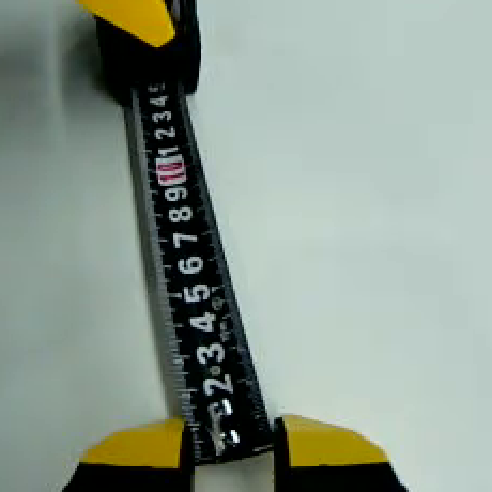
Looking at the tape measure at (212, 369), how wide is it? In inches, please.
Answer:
0.9 in
